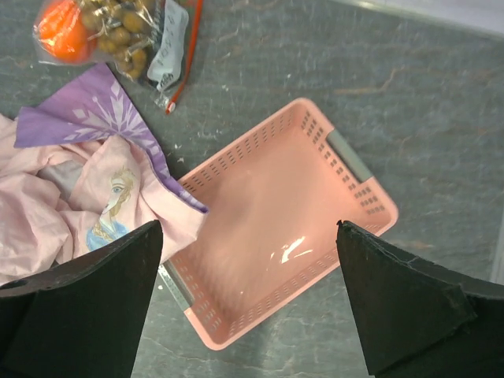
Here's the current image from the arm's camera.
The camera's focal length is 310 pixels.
To be placed on the basket at [277, 190], does the orange at [64, 35] have to go down or up in the frame?
Answer: down
To line the gripper up with the basket at [277, 190] along the image's horizontal axis, should it move left or right?
Answer: right
Which way along the image's horizontal axis does the basket at [277, 190] need to go to meet the orange at [64, 35]? Reply with left or right.
Answer: left
